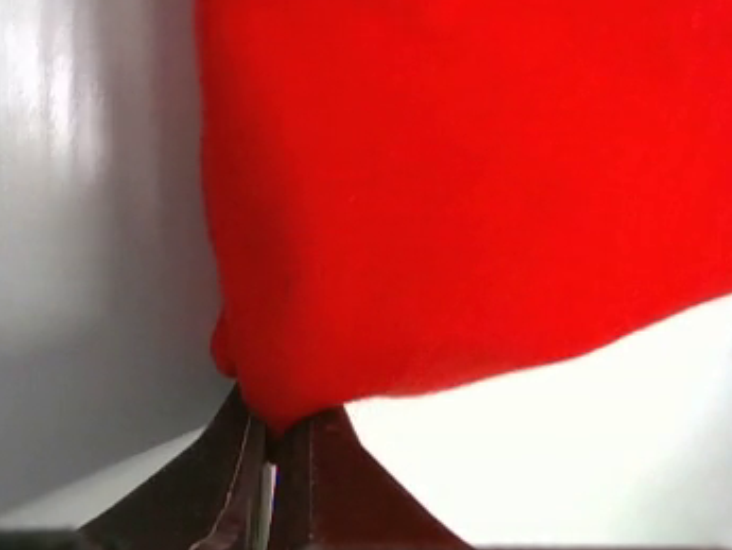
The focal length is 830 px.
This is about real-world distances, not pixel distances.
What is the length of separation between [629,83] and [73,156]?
0.10 m

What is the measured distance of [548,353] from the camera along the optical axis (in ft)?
0.60

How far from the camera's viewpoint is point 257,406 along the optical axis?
120 millimetres

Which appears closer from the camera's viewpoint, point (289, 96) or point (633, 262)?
point (289, 96)

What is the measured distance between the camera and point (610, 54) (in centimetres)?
14.8

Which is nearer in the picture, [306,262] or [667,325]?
[306,262]

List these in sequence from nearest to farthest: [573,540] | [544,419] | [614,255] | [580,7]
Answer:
[580,7], [614,255], [544,419], [573,540]

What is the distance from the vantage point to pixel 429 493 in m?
0.20

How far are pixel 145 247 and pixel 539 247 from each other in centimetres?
7.8

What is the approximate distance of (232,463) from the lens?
0.317 ft

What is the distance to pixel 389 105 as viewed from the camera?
12.3 centimetres

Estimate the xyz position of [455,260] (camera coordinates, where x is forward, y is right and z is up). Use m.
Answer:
(0.147, 0.015, 0.003)

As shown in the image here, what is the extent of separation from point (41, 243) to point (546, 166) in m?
0.09

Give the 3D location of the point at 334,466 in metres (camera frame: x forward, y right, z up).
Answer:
(0.097, -0.004, -0.022)

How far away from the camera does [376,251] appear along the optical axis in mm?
134

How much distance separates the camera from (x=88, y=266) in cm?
11.5

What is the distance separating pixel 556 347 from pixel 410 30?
9.0cm

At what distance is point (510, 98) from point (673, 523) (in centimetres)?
25.3

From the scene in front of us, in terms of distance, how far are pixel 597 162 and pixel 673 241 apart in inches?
1.82

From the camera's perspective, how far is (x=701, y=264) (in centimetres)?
21.2

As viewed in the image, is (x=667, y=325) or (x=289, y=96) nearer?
(x=289, y=96)

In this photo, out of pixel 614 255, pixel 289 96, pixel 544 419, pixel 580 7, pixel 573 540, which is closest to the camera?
pixel 289 96

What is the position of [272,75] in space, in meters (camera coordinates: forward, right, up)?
(0.110, -0.012, 0.026)
